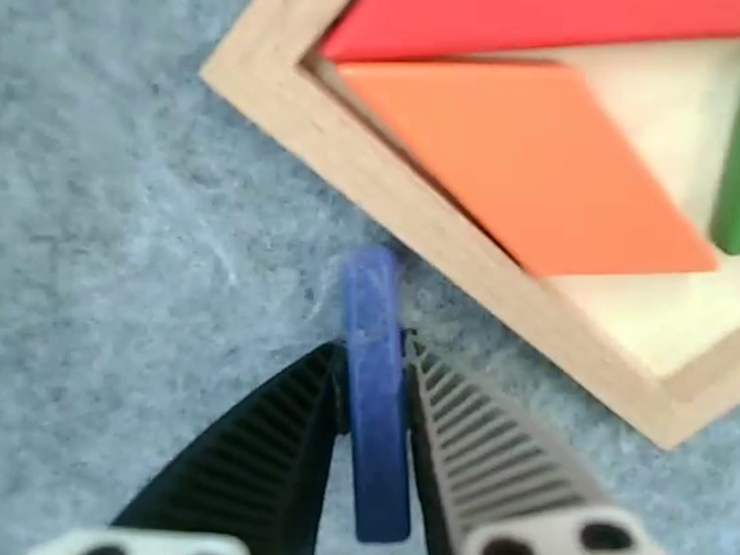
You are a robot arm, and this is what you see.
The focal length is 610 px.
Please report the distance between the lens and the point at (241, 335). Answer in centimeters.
12.2 cm

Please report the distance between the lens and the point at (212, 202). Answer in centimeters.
10.7 cm

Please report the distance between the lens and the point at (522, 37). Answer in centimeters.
8.6 cm

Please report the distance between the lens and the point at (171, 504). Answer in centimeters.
8.5 cm

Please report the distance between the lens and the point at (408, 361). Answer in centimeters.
11.5 cm

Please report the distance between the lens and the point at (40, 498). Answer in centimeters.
14.2 cm

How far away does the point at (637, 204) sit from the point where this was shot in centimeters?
10.1 cm

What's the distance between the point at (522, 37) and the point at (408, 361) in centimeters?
5.9 cm

